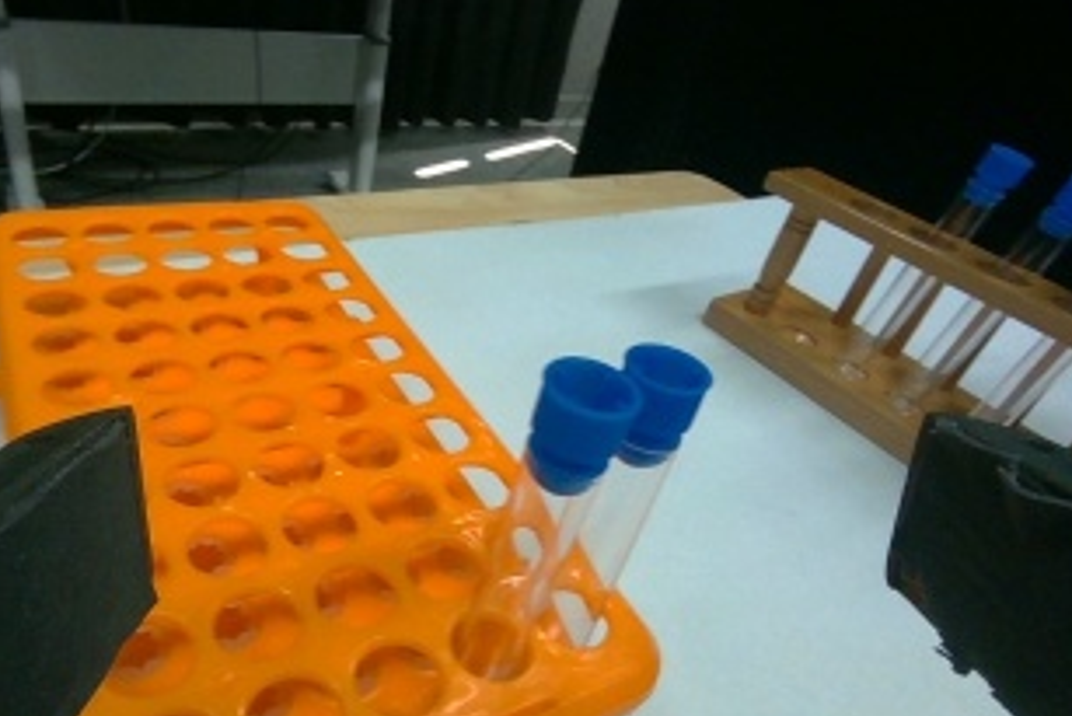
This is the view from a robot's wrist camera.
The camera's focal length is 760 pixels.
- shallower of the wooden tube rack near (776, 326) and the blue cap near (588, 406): the blue cap
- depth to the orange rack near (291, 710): 0.15 meters
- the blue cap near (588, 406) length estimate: 0.02 meters
